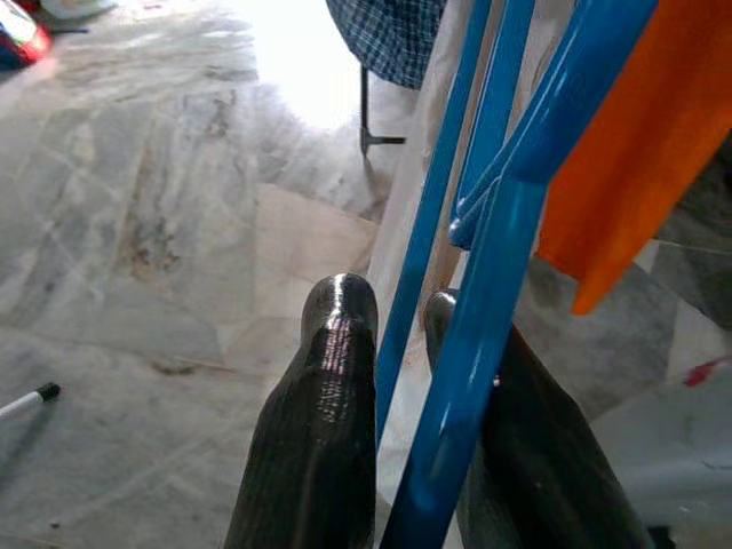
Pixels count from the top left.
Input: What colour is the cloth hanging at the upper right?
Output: The cloth is orange.
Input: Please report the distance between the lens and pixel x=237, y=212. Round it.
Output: Around 107 cm.
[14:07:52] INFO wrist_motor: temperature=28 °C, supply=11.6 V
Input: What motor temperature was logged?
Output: 28 °C
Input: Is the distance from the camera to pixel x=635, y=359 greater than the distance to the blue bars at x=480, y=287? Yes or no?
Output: Yes.
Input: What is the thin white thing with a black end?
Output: It looks like a pen or marker lying on the floor.
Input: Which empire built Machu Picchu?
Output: Machu Picchu was built by the Inca Empire.
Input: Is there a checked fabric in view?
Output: Yes, near the top.
